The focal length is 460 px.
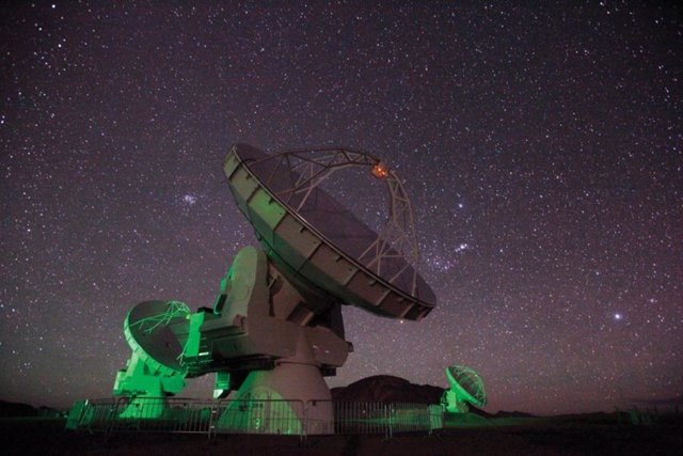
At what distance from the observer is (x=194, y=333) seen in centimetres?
1511

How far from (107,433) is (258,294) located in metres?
5.24

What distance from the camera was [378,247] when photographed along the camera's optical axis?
648 inches

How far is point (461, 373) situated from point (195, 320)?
20564 mm

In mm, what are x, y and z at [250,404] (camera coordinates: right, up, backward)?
(-2672, -5157, -13430)

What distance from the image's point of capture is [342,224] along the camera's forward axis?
17406 millimetres

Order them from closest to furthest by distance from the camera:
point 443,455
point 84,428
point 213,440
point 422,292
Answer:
1. point 443,455
2. point 213,440
3. point 84,428
4. point 422,292

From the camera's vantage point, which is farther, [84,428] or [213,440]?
[84,428]

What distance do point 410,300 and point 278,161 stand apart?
7.43 meters

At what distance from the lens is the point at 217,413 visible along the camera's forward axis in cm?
1113

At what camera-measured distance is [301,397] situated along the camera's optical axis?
13.6 m

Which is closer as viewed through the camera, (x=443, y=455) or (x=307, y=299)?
(x=443, y=455)

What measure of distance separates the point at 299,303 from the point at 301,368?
6.59 ft

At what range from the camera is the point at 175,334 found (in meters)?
22.1

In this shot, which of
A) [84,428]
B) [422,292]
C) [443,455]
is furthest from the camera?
[422,292]

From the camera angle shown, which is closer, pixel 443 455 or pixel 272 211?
pixel 443 455

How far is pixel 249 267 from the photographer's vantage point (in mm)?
14570

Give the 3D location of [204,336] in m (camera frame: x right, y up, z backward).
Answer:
(-4.31, -3.42, -14.41)

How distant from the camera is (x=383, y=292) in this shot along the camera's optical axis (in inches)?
518

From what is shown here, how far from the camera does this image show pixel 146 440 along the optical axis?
10344 millimetres

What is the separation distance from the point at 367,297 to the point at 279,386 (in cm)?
378

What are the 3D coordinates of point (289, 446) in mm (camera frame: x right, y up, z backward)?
(-1106, -4674, -9797)

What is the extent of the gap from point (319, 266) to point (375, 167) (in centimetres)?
358
